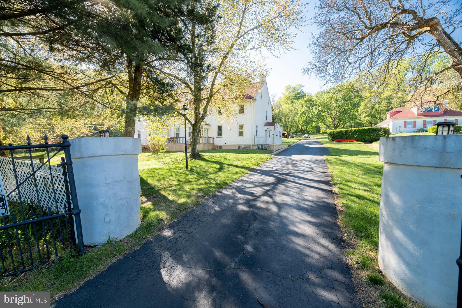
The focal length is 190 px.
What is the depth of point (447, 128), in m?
2.13
